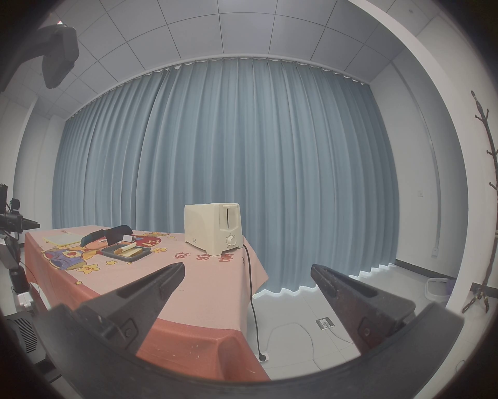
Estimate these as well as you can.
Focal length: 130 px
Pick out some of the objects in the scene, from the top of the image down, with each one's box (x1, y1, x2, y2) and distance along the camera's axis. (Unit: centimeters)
1. blue-grey curtain: [53, 58, 399, 292]; 125.5 cm
2. cream toaster: [184, 203, 243, 256]; 39.4 cm
3. bread slice: [120, 247, 143, 258]; 30.6 cm

